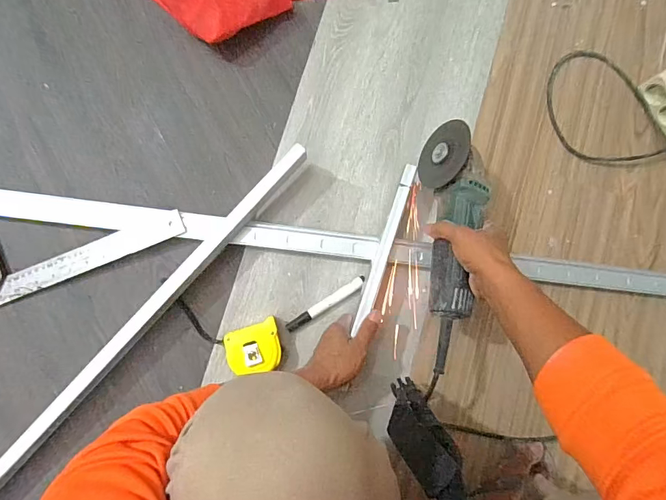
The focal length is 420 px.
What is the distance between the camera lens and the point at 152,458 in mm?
321

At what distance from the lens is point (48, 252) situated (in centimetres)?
60.4

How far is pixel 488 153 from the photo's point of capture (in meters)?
0.704

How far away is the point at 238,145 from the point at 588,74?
616mm

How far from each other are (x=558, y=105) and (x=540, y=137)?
0.067m

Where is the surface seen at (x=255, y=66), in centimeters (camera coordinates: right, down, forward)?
(-12.5, -29.8, 67.9)

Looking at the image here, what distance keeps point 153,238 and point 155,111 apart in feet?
0.665

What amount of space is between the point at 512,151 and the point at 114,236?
0.652 meters

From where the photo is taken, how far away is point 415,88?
70.2cm

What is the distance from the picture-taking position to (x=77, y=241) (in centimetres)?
61.0

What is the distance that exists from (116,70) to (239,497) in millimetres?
652

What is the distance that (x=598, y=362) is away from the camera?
374 millimetres

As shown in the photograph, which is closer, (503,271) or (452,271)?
(503,271)

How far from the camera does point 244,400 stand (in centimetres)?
28.8

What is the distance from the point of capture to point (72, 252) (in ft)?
1.987

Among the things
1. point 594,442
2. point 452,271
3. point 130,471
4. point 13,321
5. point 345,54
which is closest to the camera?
point 130,471

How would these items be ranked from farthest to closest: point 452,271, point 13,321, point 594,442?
point 13,321
point 452,271
point 594,442

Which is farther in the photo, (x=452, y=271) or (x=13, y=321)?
(x=13, y=321)

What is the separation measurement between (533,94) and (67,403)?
858 mm

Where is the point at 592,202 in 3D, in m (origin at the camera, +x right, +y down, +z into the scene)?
(0.441, -0.081, 0.710)

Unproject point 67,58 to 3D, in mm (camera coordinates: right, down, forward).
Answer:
(-409, -294, 644)

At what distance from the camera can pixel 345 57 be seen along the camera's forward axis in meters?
0.693

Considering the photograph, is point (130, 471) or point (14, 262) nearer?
point (130, 471)
